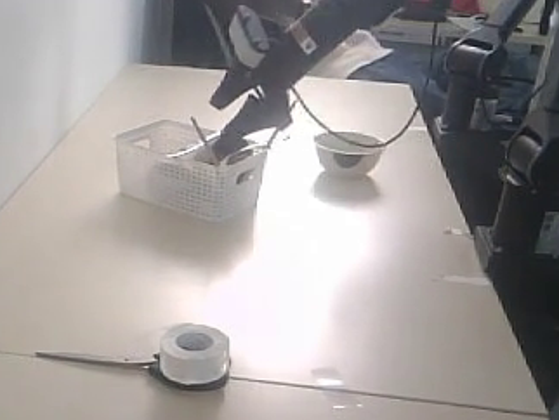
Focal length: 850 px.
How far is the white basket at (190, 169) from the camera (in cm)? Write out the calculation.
Physical span ≈ 19.1 cm
Edge pixels: (115, 147), (258, 190)
Span in the image = √((258 − 115)² + (190 − 147)²) = 149 px
Depth = focal length × physical span / span in the image = 850 × 19.1 / 149 = 109.0 cm
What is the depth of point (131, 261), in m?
0.939
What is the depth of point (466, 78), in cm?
134.6
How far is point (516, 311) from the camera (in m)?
1.080
